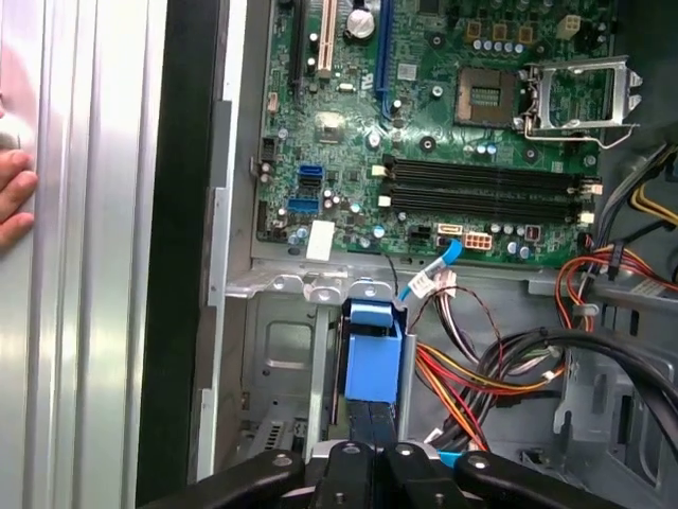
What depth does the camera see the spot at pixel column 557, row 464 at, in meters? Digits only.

0.320

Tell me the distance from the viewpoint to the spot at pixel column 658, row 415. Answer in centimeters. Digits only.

21.3

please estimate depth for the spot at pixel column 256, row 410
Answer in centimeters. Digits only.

32.7

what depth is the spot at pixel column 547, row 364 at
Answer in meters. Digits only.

0.301

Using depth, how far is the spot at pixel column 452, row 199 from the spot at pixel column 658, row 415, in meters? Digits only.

0.173

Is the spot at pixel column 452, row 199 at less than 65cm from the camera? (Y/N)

Y.

